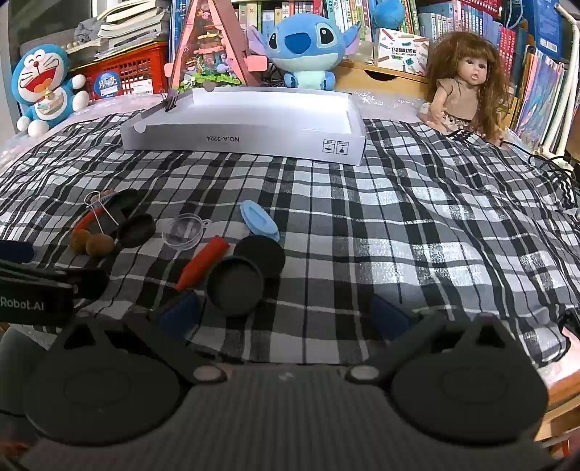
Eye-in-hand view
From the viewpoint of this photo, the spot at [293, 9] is 450 mm away.
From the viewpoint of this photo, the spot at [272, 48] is 414 mm away.
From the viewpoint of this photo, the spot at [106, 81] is 519 mm away.
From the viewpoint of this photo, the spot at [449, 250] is 180 mm away.
